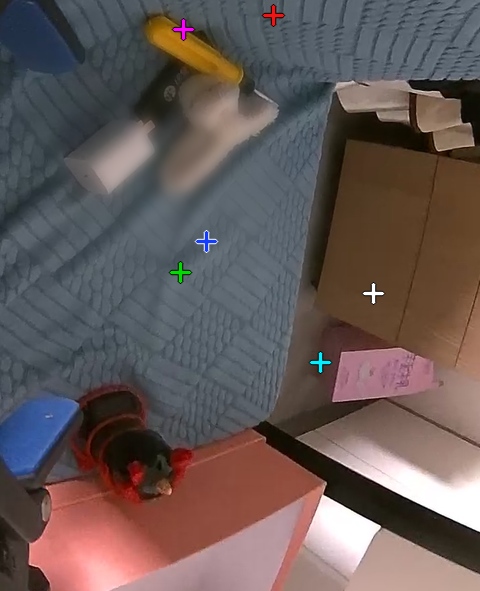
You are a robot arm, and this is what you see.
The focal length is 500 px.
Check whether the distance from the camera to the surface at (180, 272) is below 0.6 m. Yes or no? yes
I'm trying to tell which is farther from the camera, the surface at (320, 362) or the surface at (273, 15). surface at (320, 362)
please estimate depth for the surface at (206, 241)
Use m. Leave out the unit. 0.419
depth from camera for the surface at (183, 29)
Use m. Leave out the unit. 0.307
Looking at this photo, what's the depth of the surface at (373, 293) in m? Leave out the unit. 1.091
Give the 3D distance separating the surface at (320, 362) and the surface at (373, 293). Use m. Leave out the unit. 0.328
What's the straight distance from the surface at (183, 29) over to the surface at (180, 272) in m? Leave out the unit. 0.190
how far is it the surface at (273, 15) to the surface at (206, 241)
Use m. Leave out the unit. 0.193
